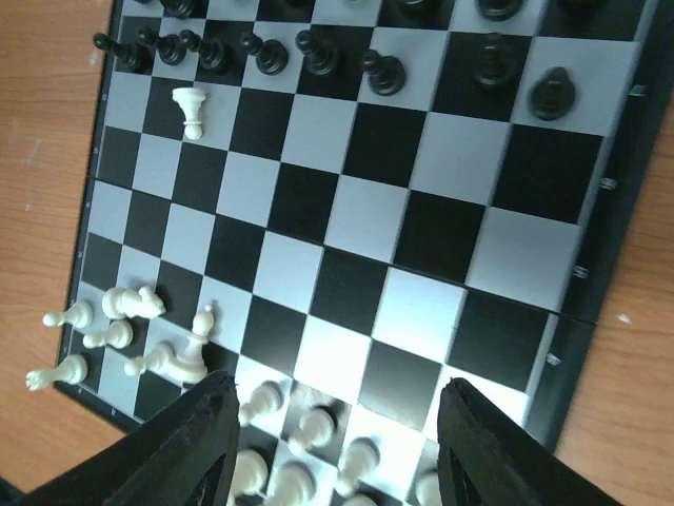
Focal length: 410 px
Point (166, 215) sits 9 inches from the camera.
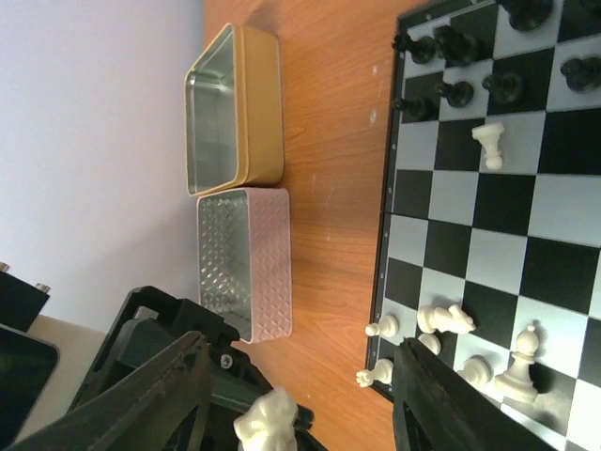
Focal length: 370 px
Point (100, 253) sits 25 inches from the camera.
